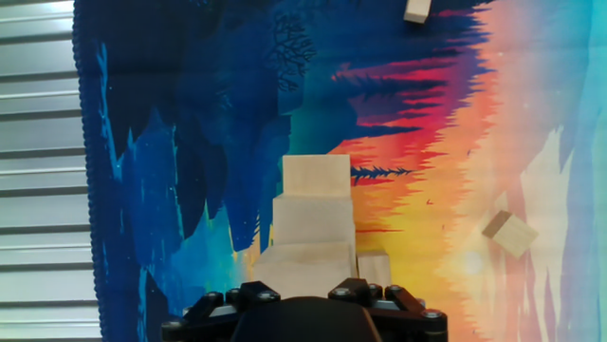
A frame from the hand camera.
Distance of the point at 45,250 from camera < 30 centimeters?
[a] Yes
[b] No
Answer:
b
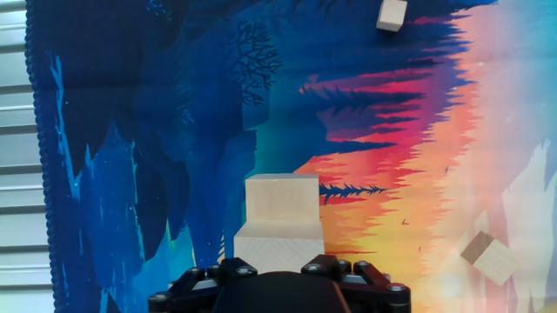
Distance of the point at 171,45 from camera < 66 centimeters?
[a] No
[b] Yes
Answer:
b
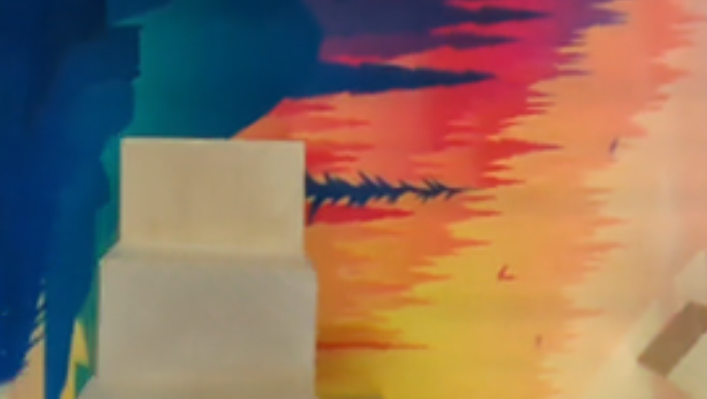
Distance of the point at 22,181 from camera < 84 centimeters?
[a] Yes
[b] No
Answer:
a
